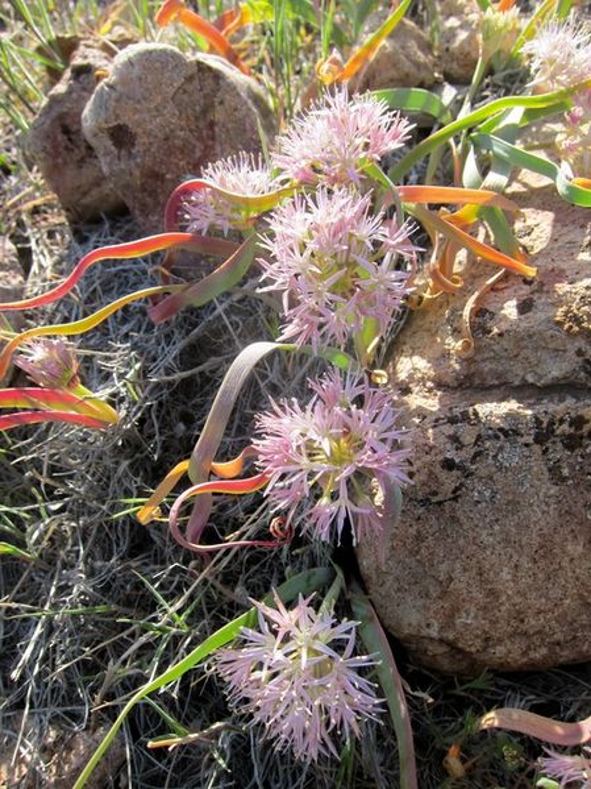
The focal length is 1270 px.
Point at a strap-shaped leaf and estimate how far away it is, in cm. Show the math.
Position in the image: (224, 414)
Edges: (187, 532), (284, 343)
Size in the image = √((284 − 187)² + (532 − 343)²) = 212 px
True size ≈ 6.6 cm
Depth = focal length × true size ÷ size in the image = 1270 × 6.6 ÷ 212 = 39.5 cm
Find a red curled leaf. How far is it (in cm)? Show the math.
Position in the image: (219, 489)
Edges: (171, 531), (267, 482)
Size in the image = √((267 − 171)² + (531 − 482)²) = 108 px
True size ≈ 3.3 cm
Depth = focal length × true size ÷ size in the image = 1270 × 3.3 ÷ 108 = 38.8 cm
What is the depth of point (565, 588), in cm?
38.5
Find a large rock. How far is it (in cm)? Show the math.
Position in the image: (496, 464)
Edges: (469, 669), (536, 179)
Size in the image = √((536 − 469)² + (669 − 179)²) = 495 px
True size ≈ 15.4 cm
Depth = focal length × true size ÷ size in the image = 1270 × 15.4 ÷ 495 = 39.5 cm
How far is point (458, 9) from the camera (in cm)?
51.7
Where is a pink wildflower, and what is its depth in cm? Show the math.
Position in the image: (300, 679)
Edges: (253, 601), (350, 736)
Size in the image = √((350 − 253)² + (736 − 601)²) = 166 px
True size ≈ 4.7 cm
Depth = focal length × true size ÷ size in the image = 1270 × 4.7 ÷ 166 = 36.0 cm
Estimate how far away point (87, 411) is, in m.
0.433
